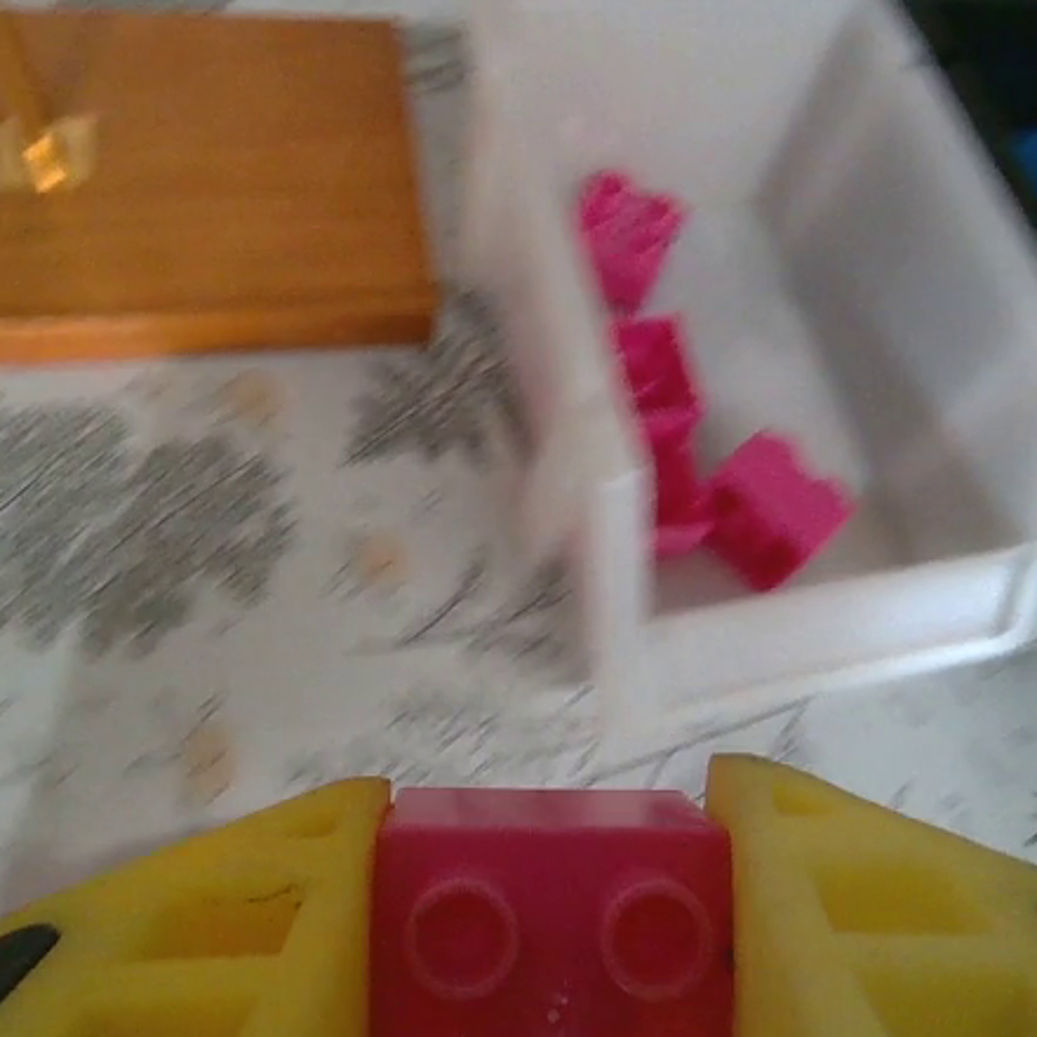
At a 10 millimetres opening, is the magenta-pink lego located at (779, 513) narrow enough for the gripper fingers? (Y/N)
N
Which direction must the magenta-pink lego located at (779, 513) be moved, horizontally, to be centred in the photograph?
left
